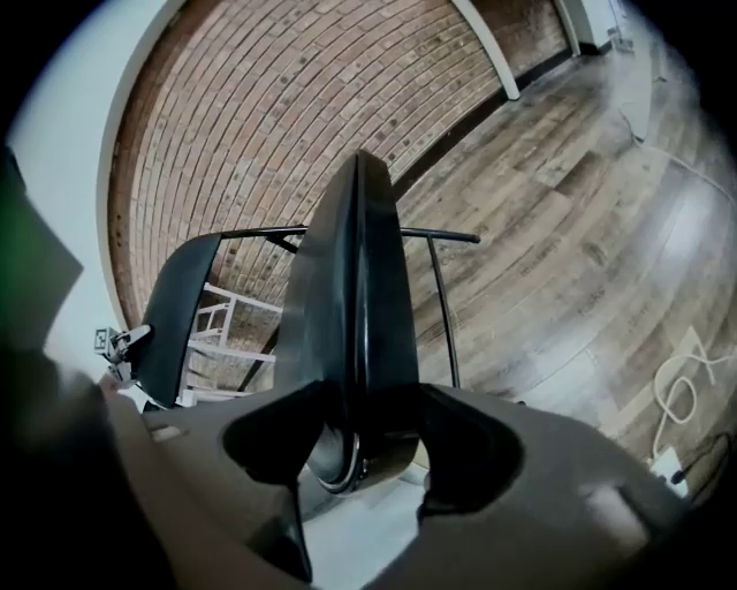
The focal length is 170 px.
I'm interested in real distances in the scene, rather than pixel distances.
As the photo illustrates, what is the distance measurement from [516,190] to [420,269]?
46.6 cm

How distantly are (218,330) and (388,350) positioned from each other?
0.971 m

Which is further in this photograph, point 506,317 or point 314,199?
point 314,199

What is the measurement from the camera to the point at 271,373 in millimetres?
1438

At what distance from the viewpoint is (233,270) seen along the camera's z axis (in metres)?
0.873

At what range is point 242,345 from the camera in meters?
1.374

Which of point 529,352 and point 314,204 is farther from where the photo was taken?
point 314,204

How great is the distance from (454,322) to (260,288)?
112.6cm

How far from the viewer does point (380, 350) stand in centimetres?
8.1

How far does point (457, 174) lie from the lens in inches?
25.87

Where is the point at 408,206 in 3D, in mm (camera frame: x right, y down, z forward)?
(184, -454, 821)

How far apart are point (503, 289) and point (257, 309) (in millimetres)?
1418

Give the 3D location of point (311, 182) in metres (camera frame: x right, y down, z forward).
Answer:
(-0.281, -0.529, 0.706)

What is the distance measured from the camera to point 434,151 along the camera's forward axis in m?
0.730

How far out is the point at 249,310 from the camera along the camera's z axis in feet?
3.699

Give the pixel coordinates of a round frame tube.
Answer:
(443, 311)

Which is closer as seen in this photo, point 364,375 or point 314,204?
point 364,375

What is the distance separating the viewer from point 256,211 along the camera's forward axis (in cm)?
70.6
